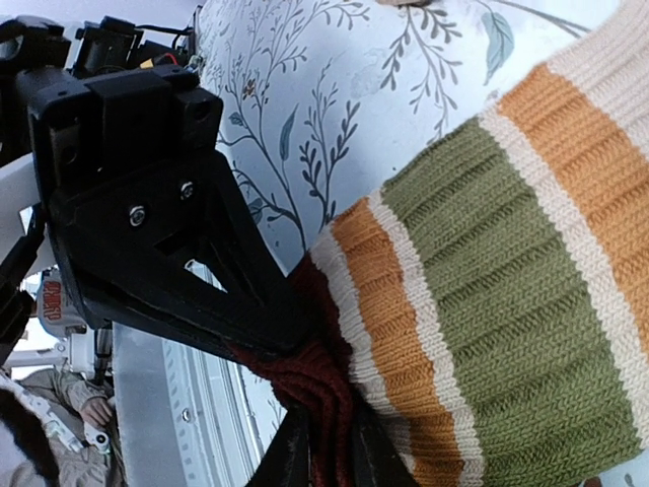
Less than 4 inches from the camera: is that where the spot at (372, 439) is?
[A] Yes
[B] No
[A]
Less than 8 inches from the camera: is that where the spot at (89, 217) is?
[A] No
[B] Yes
[B]
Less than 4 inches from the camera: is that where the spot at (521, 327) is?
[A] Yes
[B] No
[A]
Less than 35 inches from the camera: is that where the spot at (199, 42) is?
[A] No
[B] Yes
[B]
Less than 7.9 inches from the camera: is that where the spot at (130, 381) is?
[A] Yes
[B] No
[B]
